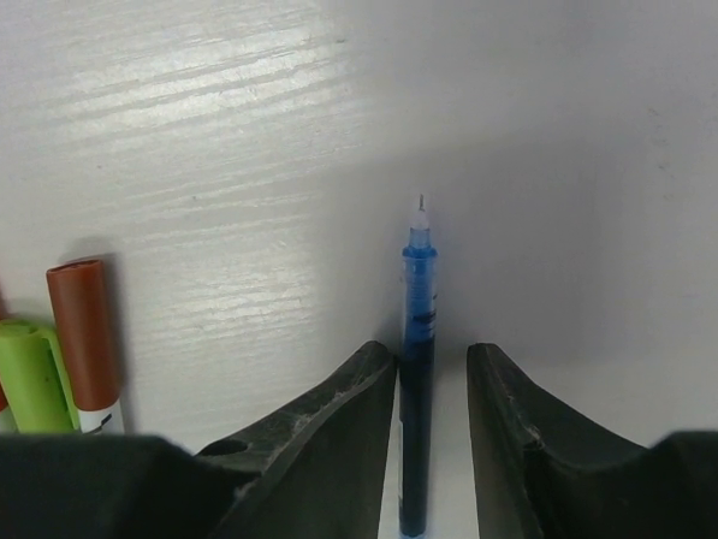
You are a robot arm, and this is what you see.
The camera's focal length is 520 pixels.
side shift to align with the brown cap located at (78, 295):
Left: 9 centimetres.
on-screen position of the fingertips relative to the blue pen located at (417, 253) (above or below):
Below.
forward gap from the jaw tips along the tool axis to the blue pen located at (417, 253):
1 centimetre.
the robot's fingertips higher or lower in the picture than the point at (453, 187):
Lower.
